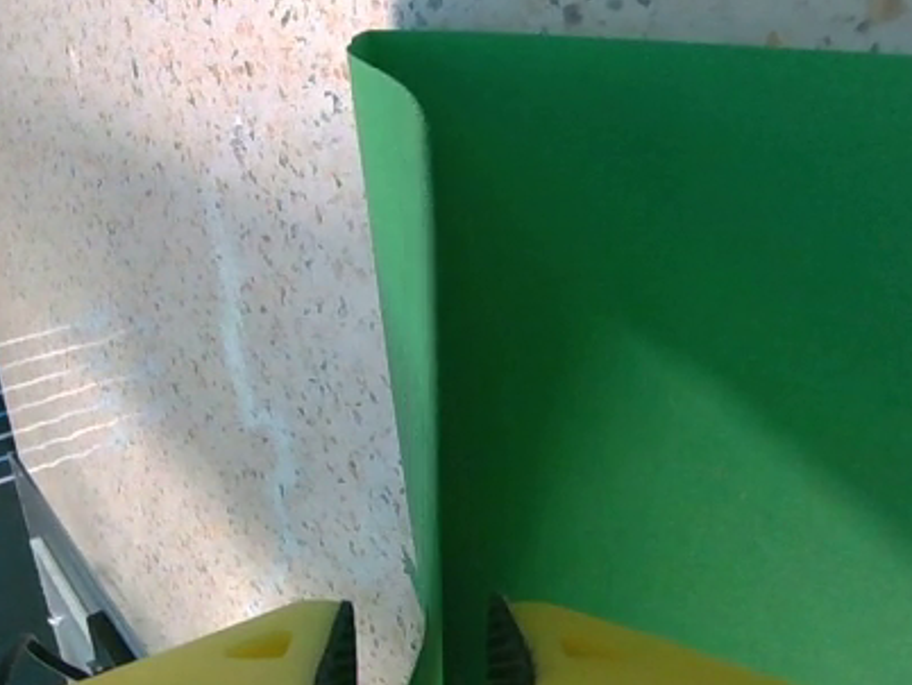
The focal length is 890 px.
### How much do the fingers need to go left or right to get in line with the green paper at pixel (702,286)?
The lateral shift required before the jaws line up with the green paper at pixel (702,286) is 1.3 inches to the right.

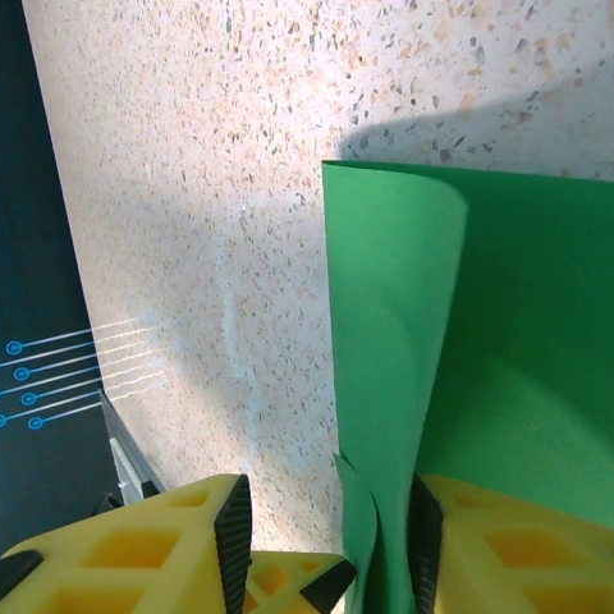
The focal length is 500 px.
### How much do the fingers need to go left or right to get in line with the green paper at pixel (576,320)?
The lateral shift required before the jaws line up with the green paper at pixel (576,320) is 1.8 inches to the right.

